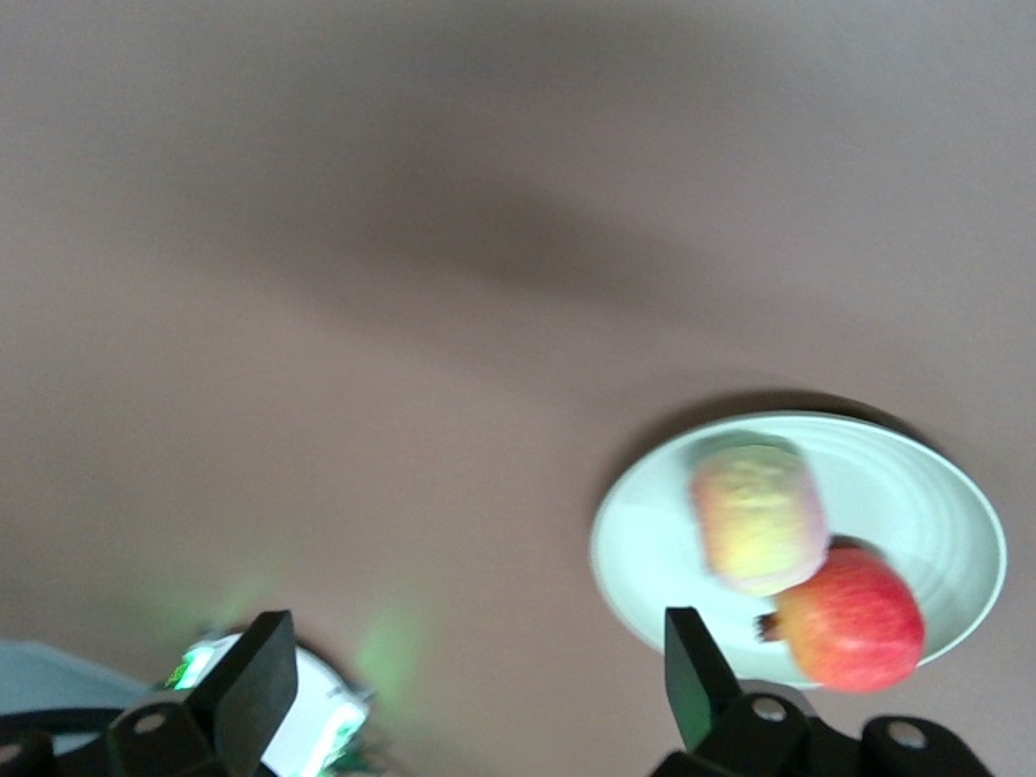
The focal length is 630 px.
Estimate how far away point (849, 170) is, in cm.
27.7
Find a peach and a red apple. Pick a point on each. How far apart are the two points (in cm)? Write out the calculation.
Peach: pixel (756, 513), depth ≈ 31.0 cm
Red apple: pixel (847, 619), depth ≈ 33.5 cm
Gap in the image plane ≈ 8.6 cm
Depth gap = 33.5 − 31.0 = 2.5 cm
Total distance = √(gap in the image plane² + depth gap²) = √(8.6² + 2.5²) = 9.0 cm
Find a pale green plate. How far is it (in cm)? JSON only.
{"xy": [938, 501], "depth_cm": 34.7}
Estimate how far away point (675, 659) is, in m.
0.14
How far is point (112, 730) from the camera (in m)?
0.10
